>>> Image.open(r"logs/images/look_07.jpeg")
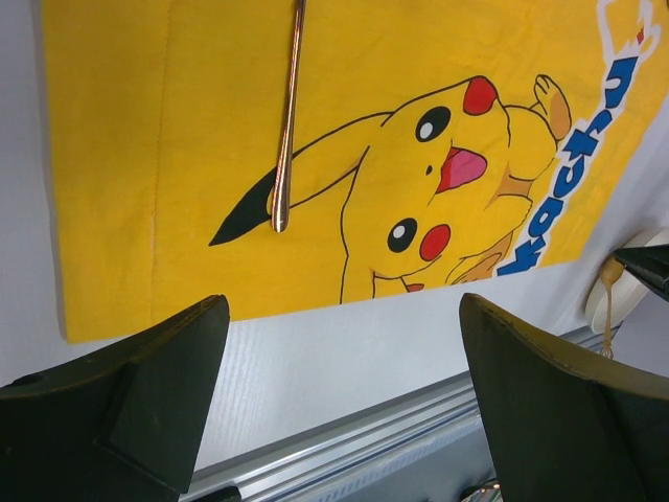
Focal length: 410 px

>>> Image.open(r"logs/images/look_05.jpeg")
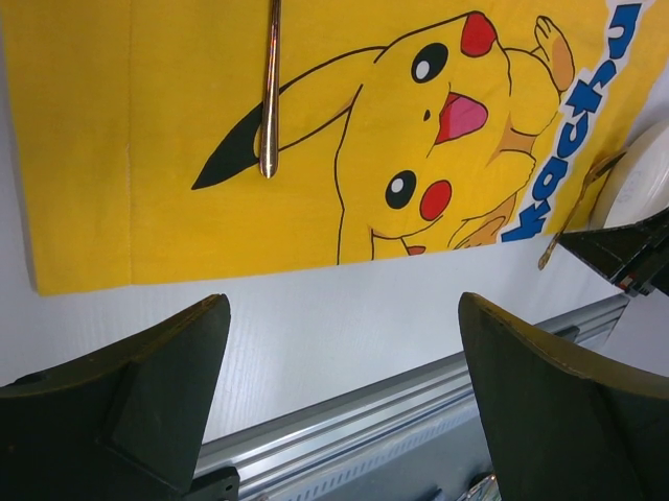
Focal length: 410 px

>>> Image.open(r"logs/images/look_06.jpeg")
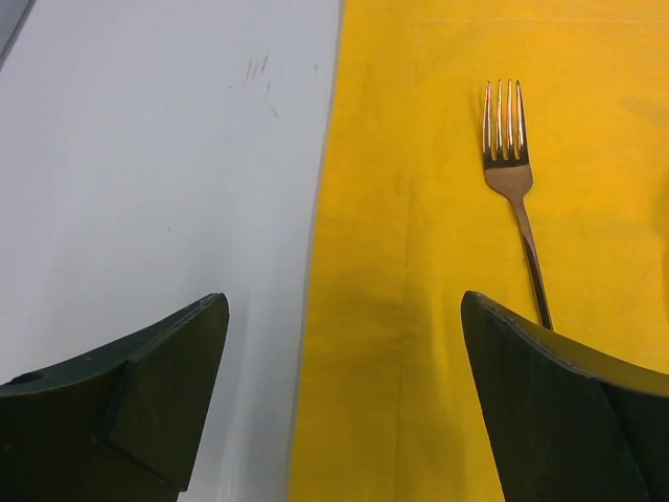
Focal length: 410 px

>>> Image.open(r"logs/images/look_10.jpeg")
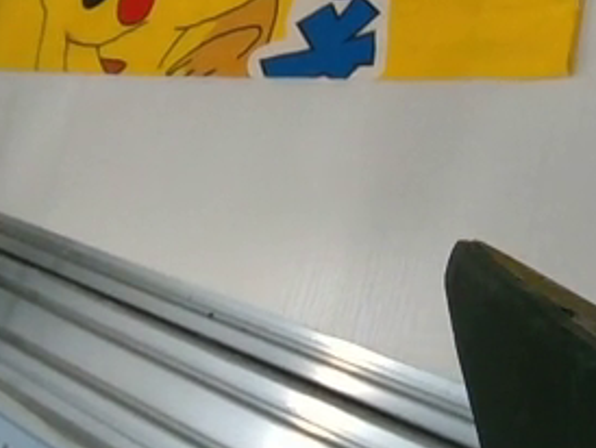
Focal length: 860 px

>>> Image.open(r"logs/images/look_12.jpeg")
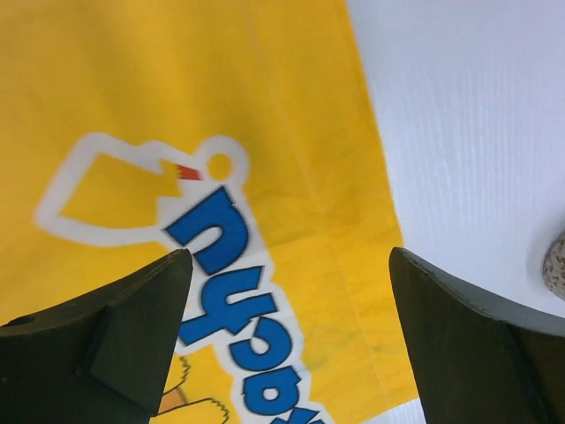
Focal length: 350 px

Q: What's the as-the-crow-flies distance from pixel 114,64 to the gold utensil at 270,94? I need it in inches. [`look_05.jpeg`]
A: 2.9
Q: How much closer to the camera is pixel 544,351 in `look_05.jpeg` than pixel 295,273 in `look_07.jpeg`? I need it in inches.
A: 7.5
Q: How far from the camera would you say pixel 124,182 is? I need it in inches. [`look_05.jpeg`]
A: 7.6
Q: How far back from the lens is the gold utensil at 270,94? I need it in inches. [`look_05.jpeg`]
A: 8.4
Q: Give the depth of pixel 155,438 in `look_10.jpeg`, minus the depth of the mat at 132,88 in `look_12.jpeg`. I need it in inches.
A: 11.3
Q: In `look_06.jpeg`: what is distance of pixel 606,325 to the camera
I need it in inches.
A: 6.9
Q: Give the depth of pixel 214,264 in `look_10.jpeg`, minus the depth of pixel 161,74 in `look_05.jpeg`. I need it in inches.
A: 11.1
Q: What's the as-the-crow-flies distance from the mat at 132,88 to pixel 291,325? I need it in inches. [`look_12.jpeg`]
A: 6.7
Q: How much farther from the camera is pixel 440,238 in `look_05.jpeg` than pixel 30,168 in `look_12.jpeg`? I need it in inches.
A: 7.2
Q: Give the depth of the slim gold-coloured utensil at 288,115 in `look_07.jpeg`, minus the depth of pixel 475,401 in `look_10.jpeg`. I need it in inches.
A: 3.0
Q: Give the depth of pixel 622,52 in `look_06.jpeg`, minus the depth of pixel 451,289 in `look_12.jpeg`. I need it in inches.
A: 5.6
